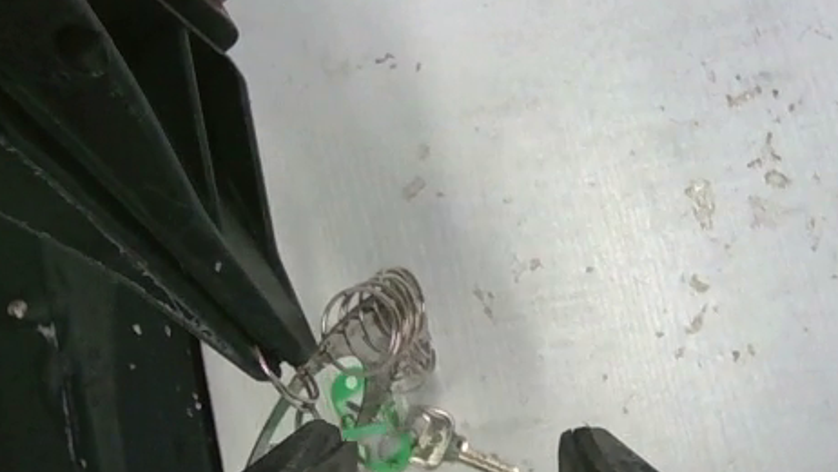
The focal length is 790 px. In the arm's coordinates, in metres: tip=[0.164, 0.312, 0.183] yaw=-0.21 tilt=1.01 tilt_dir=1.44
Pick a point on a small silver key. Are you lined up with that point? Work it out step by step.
Small silver key: pixel (438, 442)
Where the gripper would land if it went straight down: (513, 445)
Error right in the image ~ -0.031 m
Error up in the image ~ 0.002 m
Image right, in the arm's axes = (cos(yaw), sin(yaw)) = (cos(-0.21), sin(-0.21)) = (0.978, -0.208)
Image up, in the arm's axes = (-sin(yaw), cos(yaw)) = (0.208, 0.978)
Move = error right * image right + error up * image up = -0.031 * (0.978, -0.208) + 0.002 * (0.208, 0.978) = (-0.030, 0.008) m
New position = tip + move = (0.164, 0.312) + (-0.030, 0.008) = (0.134, 0.320) m
Length of the move = sqrt((-0.030)**2 + 0.008**2) = 0.031 m
Lined up (within 0.02 m)? 0.031 >= 0.02, so no
